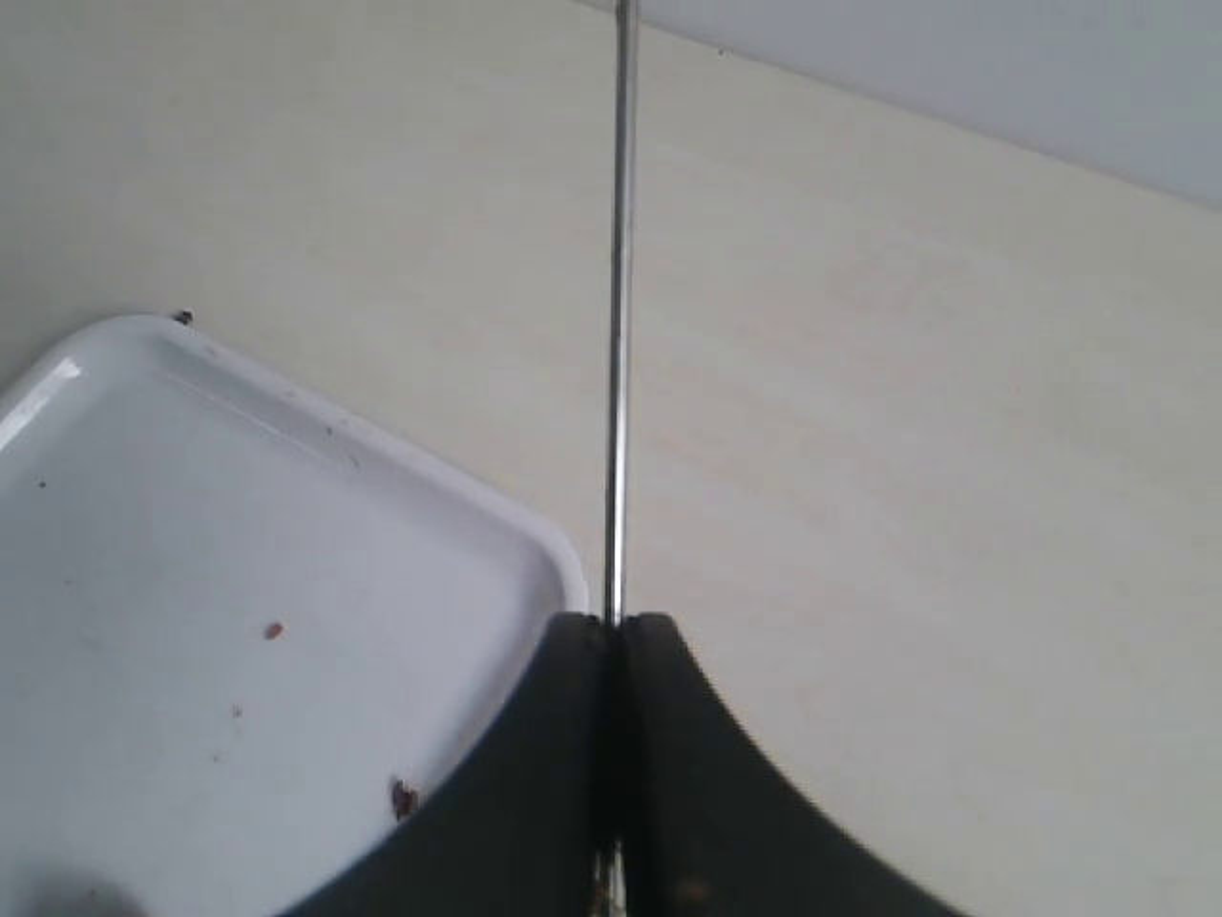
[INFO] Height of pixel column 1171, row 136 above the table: 23 mm.
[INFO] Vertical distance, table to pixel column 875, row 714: 0 mm.
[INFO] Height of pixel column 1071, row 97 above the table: 24 mm.
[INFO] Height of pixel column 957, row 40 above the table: 31 mm.
